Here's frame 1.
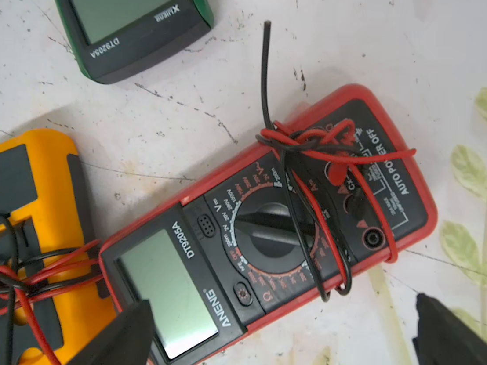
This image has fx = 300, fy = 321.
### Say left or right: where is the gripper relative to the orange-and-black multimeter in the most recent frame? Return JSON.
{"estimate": "right"}

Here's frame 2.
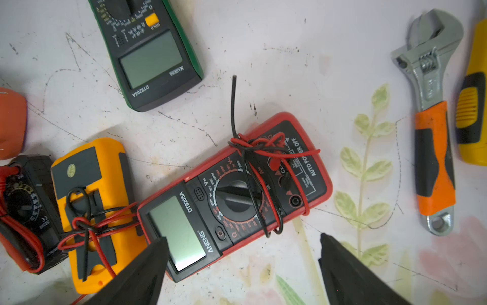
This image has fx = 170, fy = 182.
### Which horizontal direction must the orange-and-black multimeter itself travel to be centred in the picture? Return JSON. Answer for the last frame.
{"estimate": "right"}

